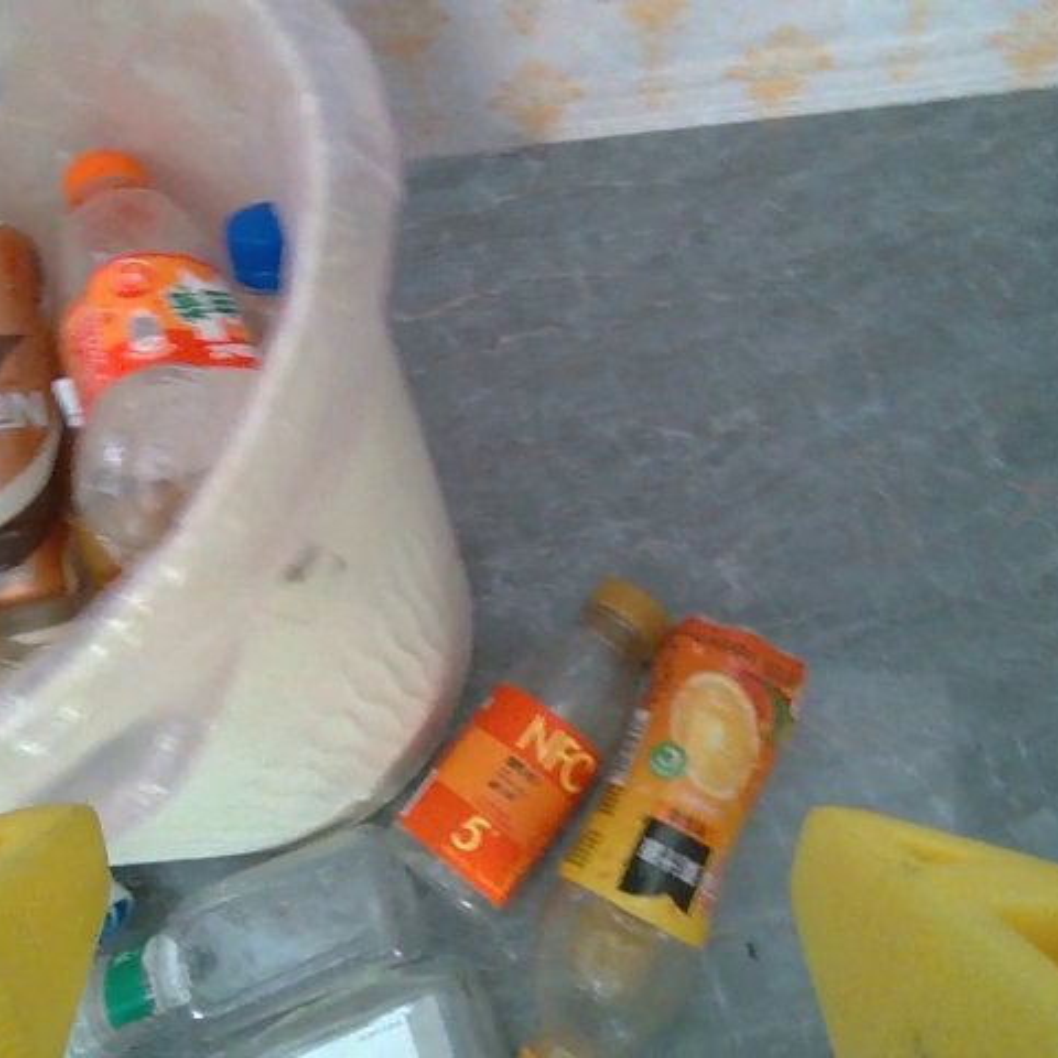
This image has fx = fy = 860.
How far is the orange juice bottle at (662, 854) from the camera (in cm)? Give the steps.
Actual size ≈ 5.6 cm
Edge pixels: (586, 824), (721, 877)
Size in the image = √((721 - 586)² + (877 - 824)²) = 145 px
Depth = focal length · actual size / size in the image = 860 · 5.6 / 145 = 33.2 cm
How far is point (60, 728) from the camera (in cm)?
15.1
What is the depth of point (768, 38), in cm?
49.0
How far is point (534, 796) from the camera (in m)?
0.36
